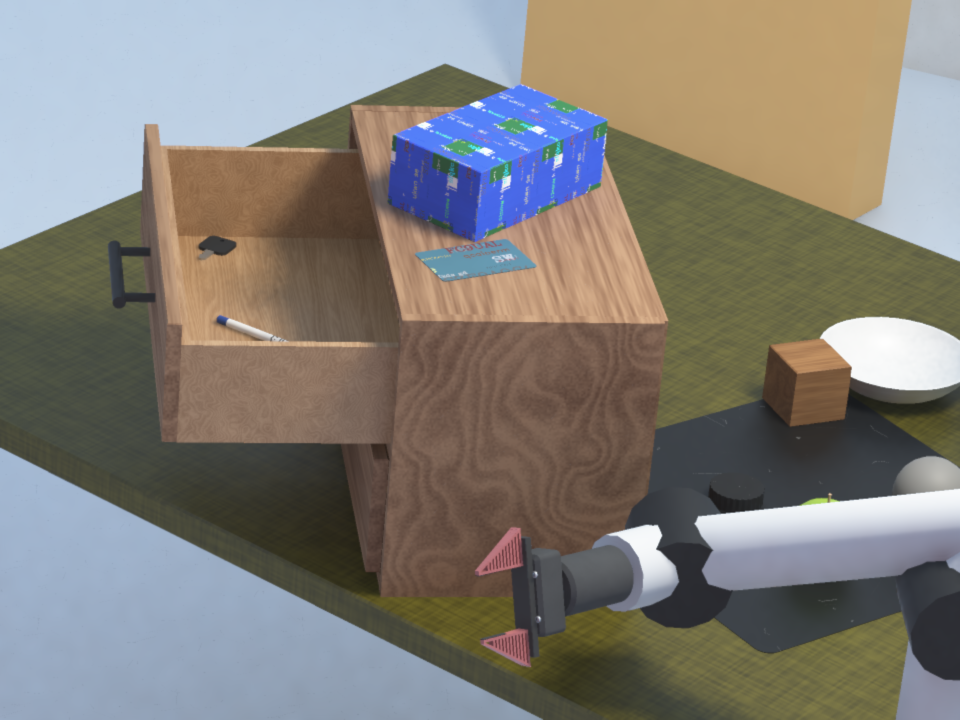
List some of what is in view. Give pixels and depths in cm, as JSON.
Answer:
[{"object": "cube", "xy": [806, 382], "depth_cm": 313.1}, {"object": "key", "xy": [215, 247], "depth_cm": 306.6}]

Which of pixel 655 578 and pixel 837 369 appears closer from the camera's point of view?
pixel 655 578

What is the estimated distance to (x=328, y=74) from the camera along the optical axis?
17.743ft

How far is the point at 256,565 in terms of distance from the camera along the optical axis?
2.90 metres

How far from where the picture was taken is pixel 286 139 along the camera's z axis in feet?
11.87

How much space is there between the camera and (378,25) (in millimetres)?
5601

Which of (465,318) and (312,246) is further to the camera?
(312,246)

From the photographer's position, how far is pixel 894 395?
3165 mm

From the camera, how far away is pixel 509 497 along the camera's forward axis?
2806 mm

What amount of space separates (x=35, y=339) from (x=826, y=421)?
727mm

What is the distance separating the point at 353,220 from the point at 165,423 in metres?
0.41

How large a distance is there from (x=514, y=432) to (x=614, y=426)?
8.1cm

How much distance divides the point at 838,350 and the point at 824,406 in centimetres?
11.6

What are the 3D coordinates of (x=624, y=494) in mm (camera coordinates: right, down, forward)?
(117, 109, 2819)

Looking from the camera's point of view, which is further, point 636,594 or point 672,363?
point 672,363

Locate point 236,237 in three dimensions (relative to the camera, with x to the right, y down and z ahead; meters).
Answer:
(-0.217, -0.109, 3.094)

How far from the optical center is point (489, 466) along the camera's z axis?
279.0 cm

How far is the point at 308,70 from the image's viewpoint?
5.42 m
